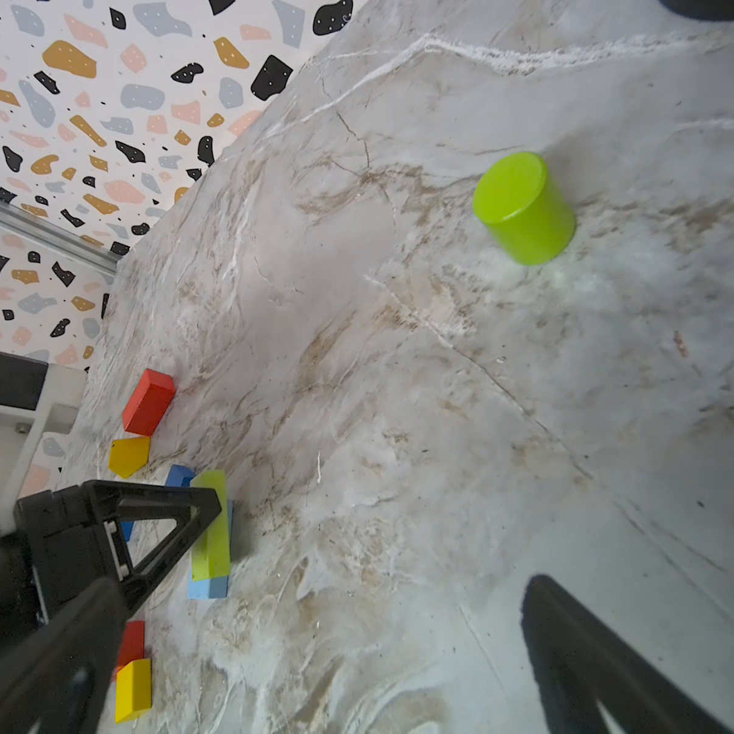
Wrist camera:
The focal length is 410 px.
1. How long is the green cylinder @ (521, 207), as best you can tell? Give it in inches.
1.8
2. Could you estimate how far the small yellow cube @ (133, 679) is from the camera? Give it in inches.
12.1
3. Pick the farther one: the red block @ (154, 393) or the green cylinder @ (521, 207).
red block
